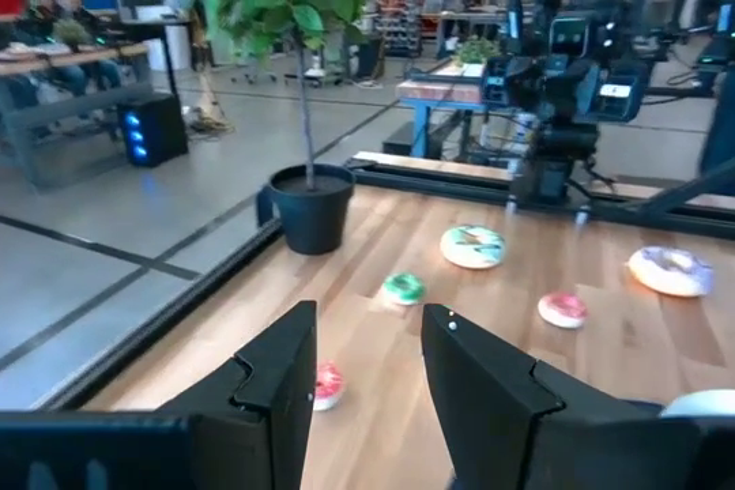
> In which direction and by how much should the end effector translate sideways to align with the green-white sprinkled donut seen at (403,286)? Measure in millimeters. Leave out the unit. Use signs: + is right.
+68
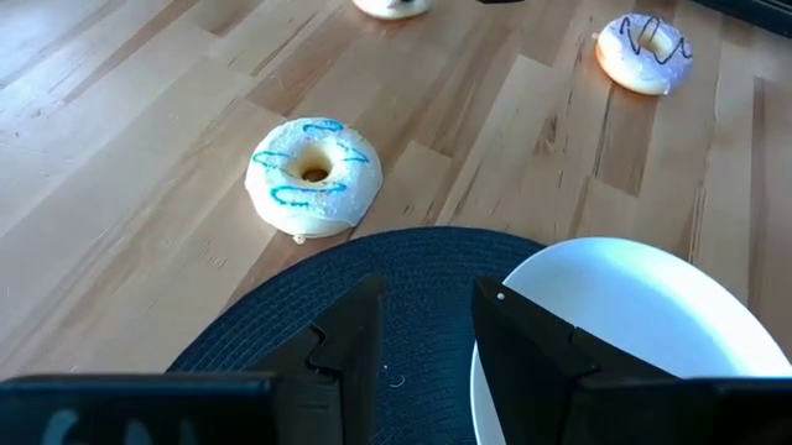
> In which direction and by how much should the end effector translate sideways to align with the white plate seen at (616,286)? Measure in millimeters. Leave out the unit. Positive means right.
+135
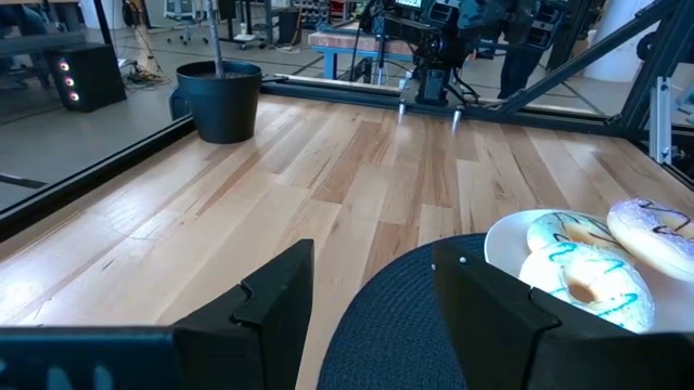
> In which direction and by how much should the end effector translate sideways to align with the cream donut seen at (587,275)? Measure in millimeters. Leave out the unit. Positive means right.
+167
